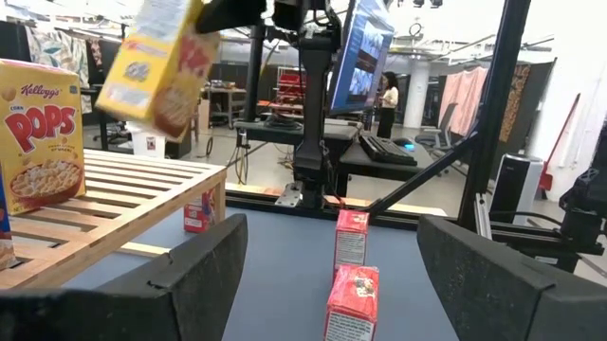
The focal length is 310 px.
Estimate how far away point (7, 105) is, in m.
0.240
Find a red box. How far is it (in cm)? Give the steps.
Position in the image: (351, 322)
Endpoints: (328, 302), (377, 306)
Size in the image = sqrt((377 - 328)^2 + (306 - 302)^2) = 49 px
Real size: about 4.2 cm
Distance from the camera = focal length * real size / size in the image = 310 * 4.2 / 49 = 26.6 cm
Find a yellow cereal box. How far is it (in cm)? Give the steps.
Position in the image: (41, 112)
Endpoints: (39, 64), (43, 204)
Size in the image = sqrt((43 - 39)^2 + (204 - 64)^2) = 140 px
Real size: about 12.5 cm
Distance from the camera = focal length * real size / size in the image = 310 * 12.5 / 140 = 27.7 cm
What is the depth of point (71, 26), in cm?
485.6
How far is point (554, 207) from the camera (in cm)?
337.9
